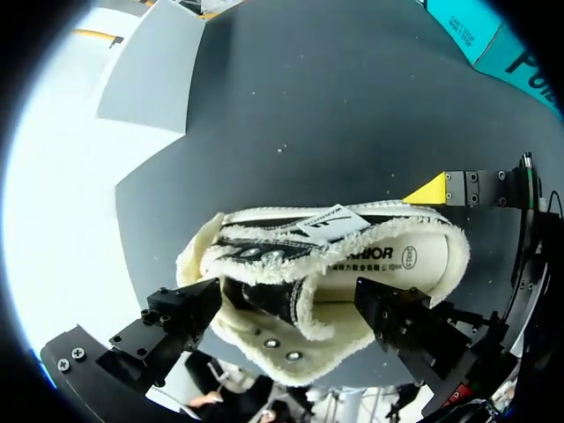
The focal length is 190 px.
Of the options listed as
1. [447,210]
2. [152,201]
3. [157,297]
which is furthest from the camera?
[152,201]

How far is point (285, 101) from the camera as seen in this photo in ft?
0.534

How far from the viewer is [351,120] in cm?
14.4

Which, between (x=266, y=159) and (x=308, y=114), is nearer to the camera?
(x=308, y=114)

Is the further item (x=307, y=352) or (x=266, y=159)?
(x=266, y=159)

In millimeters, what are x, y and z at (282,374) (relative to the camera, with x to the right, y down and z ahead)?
(-2, 86, 75)

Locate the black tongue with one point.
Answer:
(263, 300)

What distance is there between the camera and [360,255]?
0.129m

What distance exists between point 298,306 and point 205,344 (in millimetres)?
309

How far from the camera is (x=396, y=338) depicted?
54mm

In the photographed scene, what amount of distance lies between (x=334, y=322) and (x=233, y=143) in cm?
19.6

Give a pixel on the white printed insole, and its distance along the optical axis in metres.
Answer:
(397, 256), 0.117 metres

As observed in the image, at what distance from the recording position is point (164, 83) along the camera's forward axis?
6.45 inches

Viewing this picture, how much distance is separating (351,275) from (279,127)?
0.487 feet

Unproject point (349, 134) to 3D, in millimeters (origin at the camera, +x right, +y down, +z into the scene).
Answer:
(55, -72, 146)

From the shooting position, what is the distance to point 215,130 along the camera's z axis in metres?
0.197

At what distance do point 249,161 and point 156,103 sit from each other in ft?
0.517

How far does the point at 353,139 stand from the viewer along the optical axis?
146mm

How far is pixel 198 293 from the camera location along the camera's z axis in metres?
0.079
